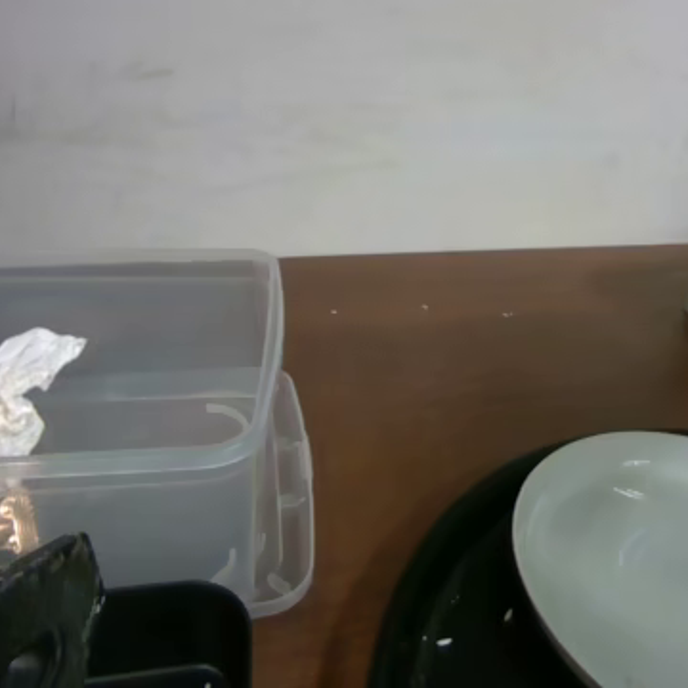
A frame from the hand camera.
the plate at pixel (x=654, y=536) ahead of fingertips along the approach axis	18 cm.
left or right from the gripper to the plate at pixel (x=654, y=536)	Right.
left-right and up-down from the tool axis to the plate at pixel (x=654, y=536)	13 cm right, 16 cm down.
